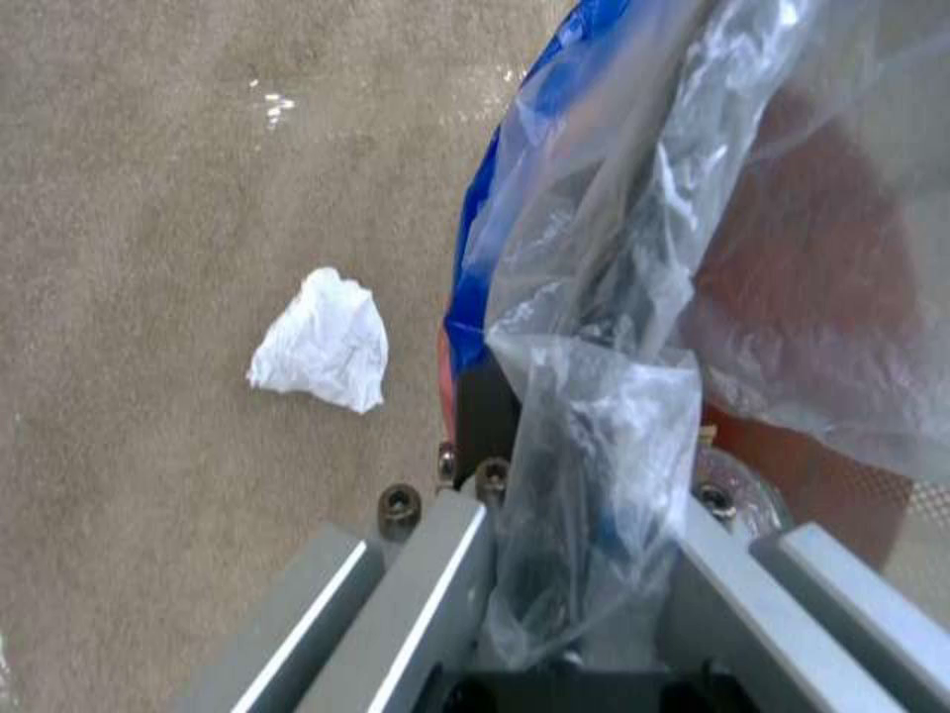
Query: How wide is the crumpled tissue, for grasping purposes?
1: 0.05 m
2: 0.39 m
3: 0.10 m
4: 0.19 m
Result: 3
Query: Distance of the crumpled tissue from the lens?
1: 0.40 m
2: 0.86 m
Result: 1
